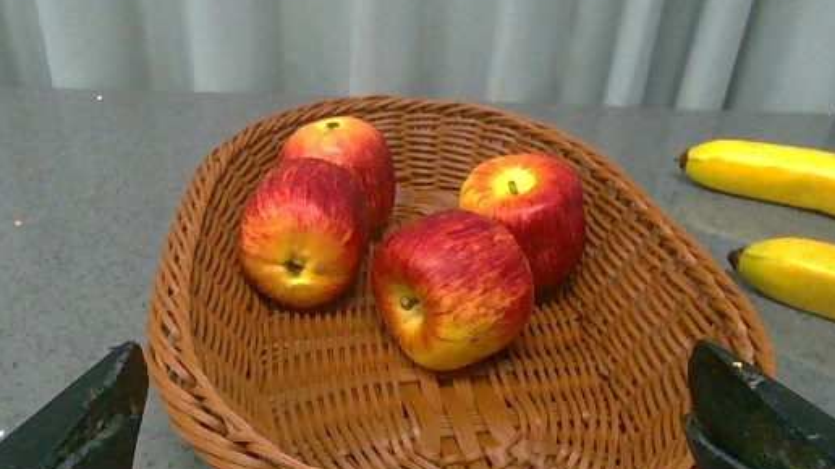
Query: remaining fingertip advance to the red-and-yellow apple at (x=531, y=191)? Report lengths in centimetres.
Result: Close to 20.1 centimetres.
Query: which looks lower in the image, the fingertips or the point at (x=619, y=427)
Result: In the image, the point at (x=619, y=427) appears lower than the fingertips.
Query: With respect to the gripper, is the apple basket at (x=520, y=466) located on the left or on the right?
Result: Pretty sure it's right.
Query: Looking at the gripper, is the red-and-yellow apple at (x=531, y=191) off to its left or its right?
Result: Right, no doubt.
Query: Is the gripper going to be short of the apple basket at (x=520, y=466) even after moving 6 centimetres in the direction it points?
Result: yes
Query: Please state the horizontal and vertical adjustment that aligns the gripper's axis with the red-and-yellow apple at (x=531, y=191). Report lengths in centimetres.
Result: Shift 8.0 centimetres right and 7.7 centimetres down.
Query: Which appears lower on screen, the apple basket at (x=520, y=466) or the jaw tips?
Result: In the picture, the apple basket at (x=520, y=466) appears lower than the jaw tips.
